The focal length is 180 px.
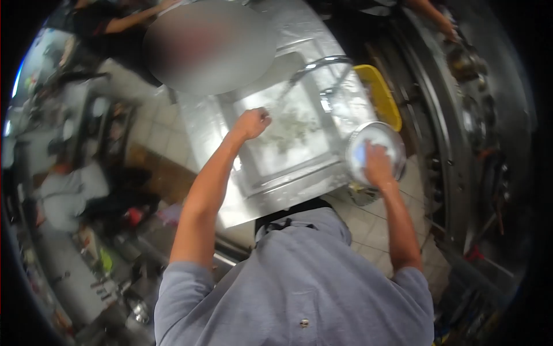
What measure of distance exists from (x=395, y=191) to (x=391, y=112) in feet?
2.186

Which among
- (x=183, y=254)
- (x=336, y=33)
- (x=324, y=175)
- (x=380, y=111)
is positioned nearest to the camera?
(x=183, y=254)

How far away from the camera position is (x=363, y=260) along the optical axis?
28.9 centimetres

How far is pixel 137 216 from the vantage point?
1362 millimetres

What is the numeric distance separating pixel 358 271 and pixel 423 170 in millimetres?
1516

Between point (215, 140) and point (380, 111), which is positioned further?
point (380, 111)

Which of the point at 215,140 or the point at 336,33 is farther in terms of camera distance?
the point at 336,33

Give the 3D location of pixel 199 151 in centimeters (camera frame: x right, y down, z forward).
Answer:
(-27.3, -7.7, 62.2)

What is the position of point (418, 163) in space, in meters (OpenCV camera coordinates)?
(1.354, -0.078, 1.237)

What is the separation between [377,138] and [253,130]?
1.224ft

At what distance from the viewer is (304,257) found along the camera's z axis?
319 mm

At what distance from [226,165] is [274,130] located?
1.608 ft

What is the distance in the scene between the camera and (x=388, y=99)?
76.5 cm

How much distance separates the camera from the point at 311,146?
82.7 centimetres

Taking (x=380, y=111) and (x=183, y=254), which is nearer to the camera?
(x=183, y=254)

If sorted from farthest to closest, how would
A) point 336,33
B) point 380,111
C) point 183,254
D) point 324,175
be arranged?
point 336,33
point 380,111
point 324,175
point 183,254

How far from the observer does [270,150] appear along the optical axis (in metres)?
0.861

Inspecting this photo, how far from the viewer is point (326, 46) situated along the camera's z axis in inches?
20.42

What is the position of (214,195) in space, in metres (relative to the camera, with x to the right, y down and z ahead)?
(-0.121, 0.047, 0.352)

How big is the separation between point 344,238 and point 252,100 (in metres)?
0.721

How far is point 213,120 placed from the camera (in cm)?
59.9

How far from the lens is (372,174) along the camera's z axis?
16.90 inches

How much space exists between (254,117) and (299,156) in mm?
399
